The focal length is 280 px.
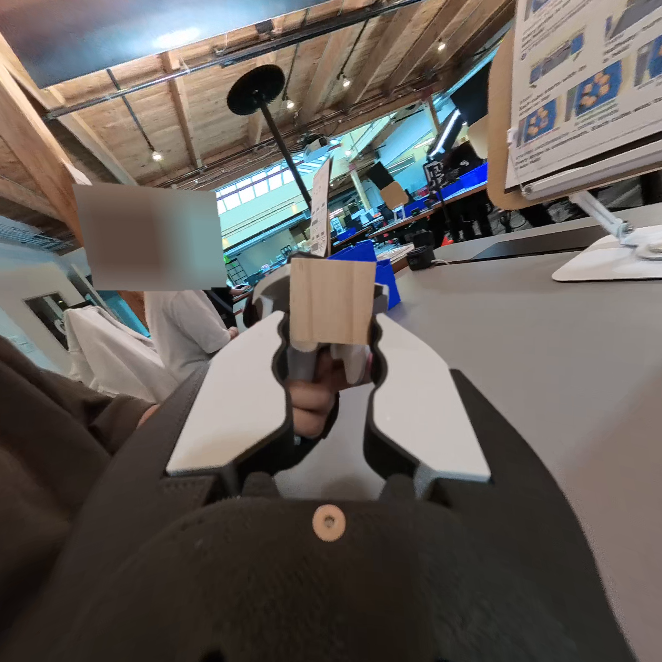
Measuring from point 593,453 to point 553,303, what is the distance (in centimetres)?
23.9

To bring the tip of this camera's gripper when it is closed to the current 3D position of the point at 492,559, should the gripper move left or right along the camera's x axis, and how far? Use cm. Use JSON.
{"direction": "right", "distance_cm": 2.7}

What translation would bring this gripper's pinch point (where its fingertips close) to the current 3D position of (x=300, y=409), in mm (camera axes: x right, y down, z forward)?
(-22, 64, 57)

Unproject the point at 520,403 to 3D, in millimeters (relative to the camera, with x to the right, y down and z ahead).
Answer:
(170, 65, 249)

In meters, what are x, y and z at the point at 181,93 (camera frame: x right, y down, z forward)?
(-1.794, -2.839, 3.327)

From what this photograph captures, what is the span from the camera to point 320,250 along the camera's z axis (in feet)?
4.496

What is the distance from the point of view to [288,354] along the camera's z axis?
21.2cm

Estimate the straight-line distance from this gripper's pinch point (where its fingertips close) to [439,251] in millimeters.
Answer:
877

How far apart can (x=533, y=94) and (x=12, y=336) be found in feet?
15.036

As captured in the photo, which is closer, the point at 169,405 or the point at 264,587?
the point at 264,587

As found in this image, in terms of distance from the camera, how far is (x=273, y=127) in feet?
6.014

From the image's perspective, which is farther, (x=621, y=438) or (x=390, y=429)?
(x=621, y=438)

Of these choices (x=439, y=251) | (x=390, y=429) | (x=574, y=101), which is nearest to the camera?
(x=390, y=429)

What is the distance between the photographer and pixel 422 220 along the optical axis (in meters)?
2.616

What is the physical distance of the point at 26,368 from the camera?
30.0 centimetres

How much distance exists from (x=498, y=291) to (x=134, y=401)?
57.8 centimetres

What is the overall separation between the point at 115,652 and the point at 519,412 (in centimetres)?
28.2

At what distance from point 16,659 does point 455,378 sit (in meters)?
0.306

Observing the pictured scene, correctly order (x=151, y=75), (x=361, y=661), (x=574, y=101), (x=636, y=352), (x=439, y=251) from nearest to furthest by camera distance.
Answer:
1. (x=361, y=661)
2. (x=636, y=352)
3. (x=574, y=101)
4. (x=439, y=251)
5. (x=151, y=75)

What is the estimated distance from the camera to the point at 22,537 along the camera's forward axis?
20.5cm

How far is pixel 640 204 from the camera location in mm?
2271

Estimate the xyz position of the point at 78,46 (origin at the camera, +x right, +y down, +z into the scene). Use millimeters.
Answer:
(-1521, -1716, 1674)

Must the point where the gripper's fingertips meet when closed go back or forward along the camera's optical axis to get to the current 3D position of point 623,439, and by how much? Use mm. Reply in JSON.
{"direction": "forward", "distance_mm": 41}

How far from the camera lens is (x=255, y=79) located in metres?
1.657

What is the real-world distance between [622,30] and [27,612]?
692mm

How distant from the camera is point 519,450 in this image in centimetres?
6.8

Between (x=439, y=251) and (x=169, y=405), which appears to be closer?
(x=169, y=405)
